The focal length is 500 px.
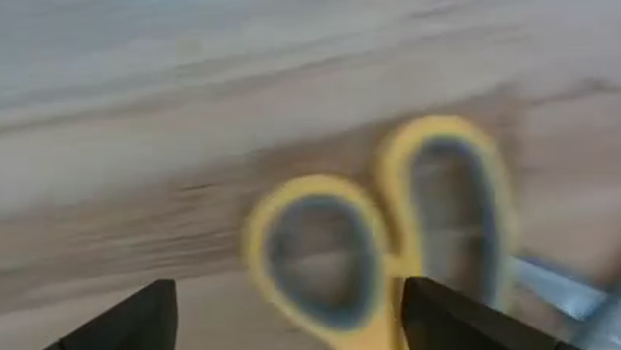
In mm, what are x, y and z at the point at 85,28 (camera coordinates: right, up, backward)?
(-57, 37, -122)

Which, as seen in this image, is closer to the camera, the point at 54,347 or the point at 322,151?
the point at 54,347

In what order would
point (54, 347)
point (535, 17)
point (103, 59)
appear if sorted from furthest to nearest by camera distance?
point (535, 17), point (103, 59), point (54, 347)

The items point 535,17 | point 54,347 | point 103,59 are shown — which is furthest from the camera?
point 535,17

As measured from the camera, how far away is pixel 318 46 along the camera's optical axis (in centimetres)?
13.5

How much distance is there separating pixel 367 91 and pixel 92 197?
0.081m

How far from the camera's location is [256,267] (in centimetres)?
14.1

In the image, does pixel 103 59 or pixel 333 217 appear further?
pixel 333 217

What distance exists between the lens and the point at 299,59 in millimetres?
135

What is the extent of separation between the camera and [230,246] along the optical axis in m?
0.141

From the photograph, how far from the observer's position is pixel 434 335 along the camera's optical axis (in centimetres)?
9.4

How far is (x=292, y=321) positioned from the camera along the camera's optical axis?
0.496 ft

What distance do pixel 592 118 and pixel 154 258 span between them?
0.134m

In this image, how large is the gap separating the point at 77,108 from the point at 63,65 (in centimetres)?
1.1

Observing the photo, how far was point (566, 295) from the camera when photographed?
0.166 meters

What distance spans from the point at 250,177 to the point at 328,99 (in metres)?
0.030

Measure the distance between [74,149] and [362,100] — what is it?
3.11 inches

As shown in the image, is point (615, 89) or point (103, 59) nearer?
point (103, 59)

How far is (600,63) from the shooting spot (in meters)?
0.153

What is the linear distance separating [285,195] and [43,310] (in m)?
0.078

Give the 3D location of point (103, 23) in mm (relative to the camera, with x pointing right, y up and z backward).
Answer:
(-52, 38, -123)

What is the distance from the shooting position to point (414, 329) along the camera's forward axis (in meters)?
0.102

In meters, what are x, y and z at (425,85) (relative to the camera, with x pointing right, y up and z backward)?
(0.031, 0.024, -0.144)
